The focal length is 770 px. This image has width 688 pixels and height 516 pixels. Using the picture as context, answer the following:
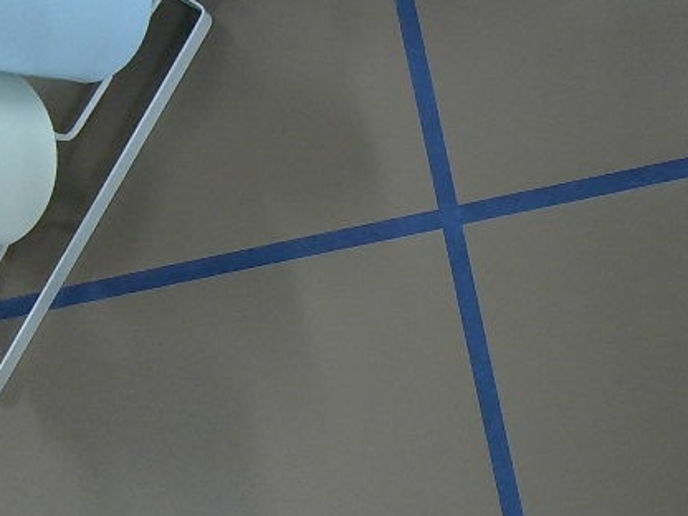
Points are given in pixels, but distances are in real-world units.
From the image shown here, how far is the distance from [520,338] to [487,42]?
0.149 meters

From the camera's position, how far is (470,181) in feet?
1.248

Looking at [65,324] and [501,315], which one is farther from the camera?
[65,324]

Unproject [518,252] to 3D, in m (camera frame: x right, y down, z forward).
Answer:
(0.086, -0.003, 0.377)

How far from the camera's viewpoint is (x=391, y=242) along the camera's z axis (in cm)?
38.4

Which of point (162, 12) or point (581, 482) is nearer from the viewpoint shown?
point (581, 482)

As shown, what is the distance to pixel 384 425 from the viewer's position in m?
0.382

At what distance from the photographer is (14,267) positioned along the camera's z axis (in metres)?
0.404

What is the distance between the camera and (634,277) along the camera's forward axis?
1.214 feet

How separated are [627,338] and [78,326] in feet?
0.900

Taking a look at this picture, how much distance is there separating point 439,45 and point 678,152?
0.428 feet

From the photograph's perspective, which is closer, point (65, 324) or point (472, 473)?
point (472, 473)

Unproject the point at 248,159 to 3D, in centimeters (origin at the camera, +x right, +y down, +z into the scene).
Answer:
(-4.8, -5.0, 39.3)

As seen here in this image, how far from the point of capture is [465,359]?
14.89 inches

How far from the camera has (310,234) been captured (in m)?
0.389

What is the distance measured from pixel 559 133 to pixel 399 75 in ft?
0.281

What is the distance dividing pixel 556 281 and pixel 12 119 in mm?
250

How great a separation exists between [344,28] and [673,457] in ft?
0.876

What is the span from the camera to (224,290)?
39.3cm

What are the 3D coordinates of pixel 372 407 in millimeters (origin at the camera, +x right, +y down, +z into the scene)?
(14, 74, 383)

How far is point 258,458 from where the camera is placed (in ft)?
1.274
